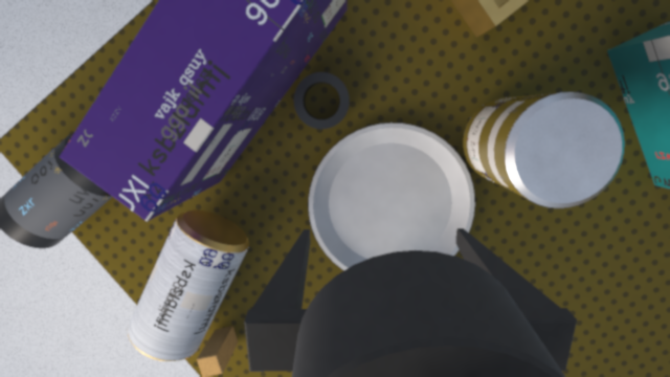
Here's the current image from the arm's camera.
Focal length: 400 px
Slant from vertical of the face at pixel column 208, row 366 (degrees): 90
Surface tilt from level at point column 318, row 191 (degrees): 33
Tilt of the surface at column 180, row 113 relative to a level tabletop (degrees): 0
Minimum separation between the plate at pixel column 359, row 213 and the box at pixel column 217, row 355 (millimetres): 125
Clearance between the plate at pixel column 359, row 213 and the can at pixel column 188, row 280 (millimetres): 59
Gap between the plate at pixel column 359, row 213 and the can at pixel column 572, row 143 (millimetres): 5
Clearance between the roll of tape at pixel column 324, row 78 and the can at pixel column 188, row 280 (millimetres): 115
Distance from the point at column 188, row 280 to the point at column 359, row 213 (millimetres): 159
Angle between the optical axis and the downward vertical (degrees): 11
